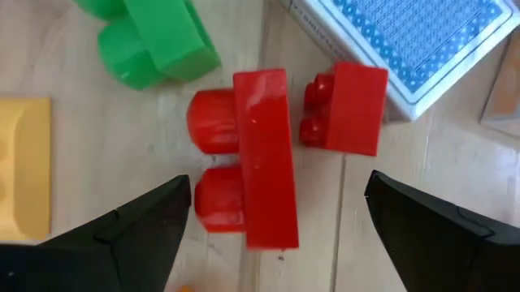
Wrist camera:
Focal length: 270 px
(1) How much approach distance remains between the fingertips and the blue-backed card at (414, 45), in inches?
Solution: 0.7 inches
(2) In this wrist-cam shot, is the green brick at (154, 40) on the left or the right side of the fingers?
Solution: left
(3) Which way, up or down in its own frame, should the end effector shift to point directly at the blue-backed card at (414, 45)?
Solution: up
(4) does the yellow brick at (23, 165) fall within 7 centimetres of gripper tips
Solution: no
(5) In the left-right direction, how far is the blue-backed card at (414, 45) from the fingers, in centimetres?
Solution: right 5.2 centimetres
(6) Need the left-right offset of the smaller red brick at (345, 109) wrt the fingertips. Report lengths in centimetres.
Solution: right 2.0 centimetres
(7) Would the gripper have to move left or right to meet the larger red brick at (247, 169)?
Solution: left
